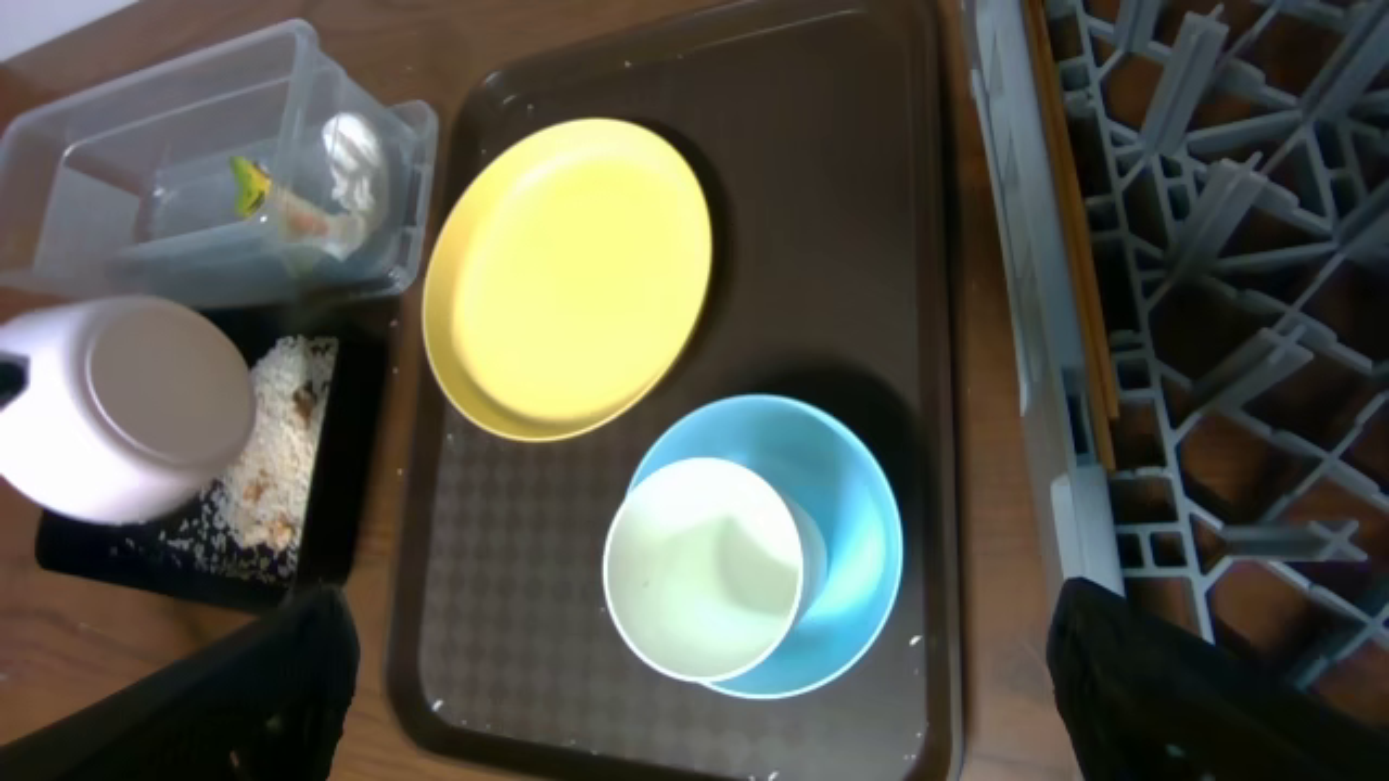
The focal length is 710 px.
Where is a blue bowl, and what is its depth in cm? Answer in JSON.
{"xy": [769, 432], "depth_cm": 31.5}
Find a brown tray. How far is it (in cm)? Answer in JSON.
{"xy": [784, 85], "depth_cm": 37.4}
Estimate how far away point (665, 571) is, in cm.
27.8
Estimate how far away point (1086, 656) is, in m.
0.087
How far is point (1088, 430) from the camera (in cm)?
19.9
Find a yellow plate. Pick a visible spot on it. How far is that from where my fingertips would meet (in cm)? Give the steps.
Where the fingertips would meet: at (686, 645), depth ≈ 9.5 cm
Yellow plate: at (567, 280), depth ≈ 40.2 cm
Forward = object depth − fingertip depth = 40.2 − 9.5 = 30.7 cm
Right of the fingertips ≈ -6.8 cm
Down from the fingertips ≈ -9.6 cm
Distance = √(forward² + right² + down²) = √(30.7² + (-6.8)² + (-9.6)²) = 32.9 cm
